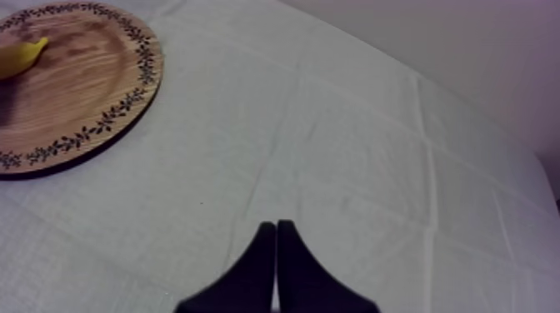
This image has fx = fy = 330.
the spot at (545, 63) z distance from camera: 54.2 centimeters
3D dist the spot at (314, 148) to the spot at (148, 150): 18.1 centimeters
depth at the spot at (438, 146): 47.5 centimeters
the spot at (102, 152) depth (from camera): 26.4 centimeters
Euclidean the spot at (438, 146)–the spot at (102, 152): 46.0 centimeters
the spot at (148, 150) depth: 28.6 centimeters
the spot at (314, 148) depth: 36.8 centimeters
